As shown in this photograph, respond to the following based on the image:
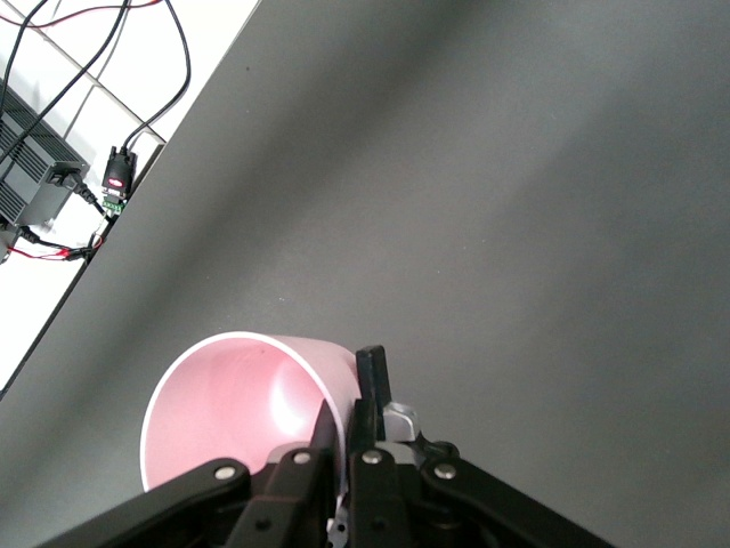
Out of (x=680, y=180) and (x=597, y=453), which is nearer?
(x=680, y=180)

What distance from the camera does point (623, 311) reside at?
0.508m

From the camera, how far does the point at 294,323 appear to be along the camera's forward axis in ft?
1.930

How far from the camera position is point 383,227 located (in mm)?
540

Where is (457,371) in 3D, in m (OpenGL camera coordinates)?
(0.114, -0.122, -0.561)

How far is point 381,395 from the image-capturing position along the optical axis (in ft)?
0.571

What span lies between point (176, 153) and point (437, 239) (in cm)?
35.4

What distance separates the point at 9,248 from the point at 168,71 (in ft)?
1.204

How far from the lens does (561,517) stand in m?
0.093

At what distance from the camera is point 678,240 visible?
48.2 centimetres

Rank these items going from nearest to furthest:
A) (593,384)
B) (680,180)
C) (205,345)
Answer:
(205,345), (680,180), (593,384)

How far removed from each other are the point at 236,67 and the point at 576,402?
584 millimetres

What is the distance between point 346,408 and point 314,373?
0.020 metres

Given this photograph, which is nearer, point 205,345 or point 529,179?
point 205,345

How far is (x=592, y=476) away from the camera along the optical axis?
0.556 meters

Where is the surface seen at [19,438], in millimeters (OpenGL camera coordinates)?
(-577, -270, -725)

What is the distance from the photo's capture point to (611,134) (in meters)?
0.473

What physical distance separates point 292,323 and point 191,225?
18.8cm

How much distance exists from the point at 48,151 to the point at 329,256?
38.7 centimetres

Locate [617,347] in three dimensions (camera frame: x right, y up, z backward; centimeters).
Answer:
(29.5, -8.5, -51.8)

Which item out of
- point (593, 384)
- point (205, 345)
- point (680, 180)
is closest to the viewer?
point (205, 345)

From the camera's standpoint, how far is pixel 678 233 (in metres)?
0.481
